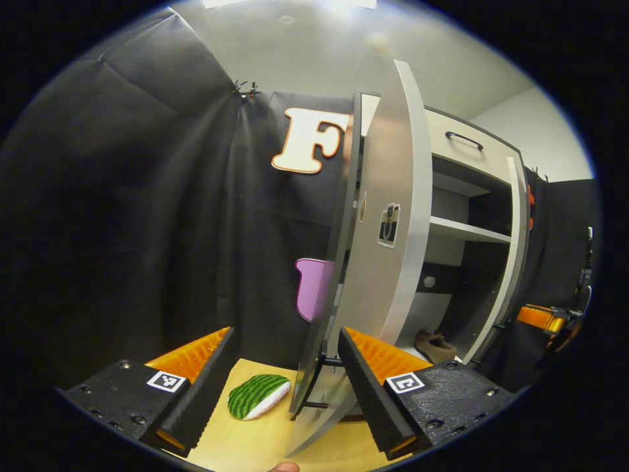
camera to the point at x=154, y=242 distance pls The point at x=154, y=242 sits about 34.7 centimetres away.
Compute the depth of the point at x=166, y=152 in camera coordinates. I'd estimate 34.4 centimetres.
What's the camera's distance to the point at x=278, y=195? That's 70.0 centimetres.
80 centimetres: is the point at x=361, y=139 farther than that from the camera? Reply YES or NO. NO
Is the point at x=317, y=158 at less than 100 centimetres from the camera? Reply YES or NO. YES
